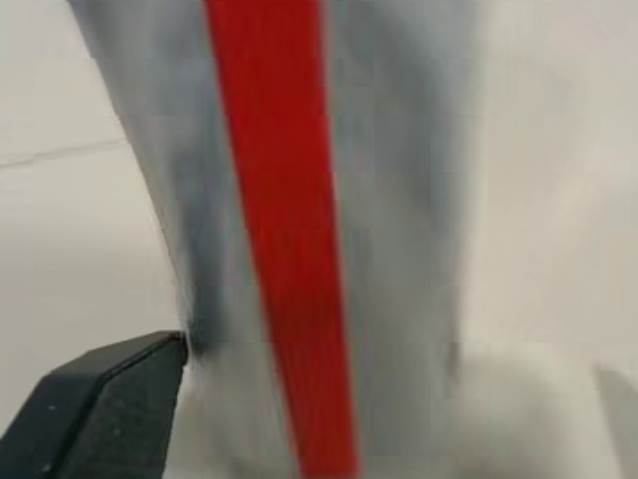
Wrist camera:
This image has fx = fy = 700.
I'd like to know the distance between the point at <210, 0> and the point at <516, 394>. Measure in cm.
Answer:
8.9 cm
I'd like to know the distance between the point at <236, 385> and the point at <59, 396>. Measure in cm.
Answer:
2.9 cm
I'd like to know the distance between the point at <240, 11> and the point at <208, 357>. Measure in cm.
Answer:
4.7 cm
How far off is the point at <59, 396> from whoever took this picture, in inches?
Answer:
2.9 in
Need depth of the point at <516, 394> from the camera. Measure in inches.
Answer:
4.9 in
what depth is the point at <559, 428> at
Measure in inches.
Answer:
4.7 in
